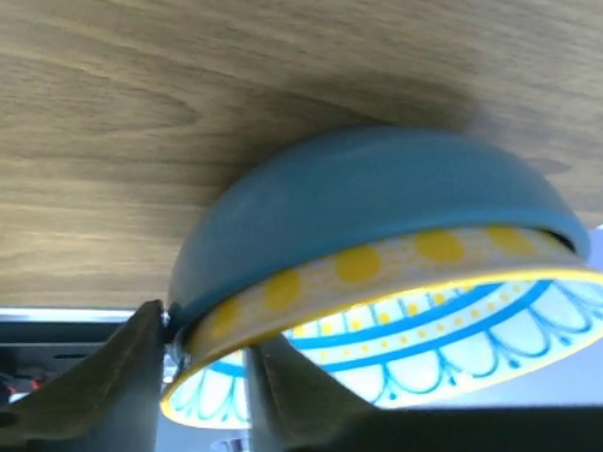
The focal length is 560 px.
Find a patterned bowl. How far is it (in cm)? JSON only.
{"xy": [420, 317], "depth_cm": 19.8}
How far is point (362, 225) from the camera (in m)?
0.113
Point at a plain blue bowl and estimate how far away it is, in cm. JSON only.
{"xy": [348, 187], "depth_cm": 12.0}
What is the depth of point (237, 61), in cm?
12.5
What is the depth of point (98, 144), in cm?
14.1
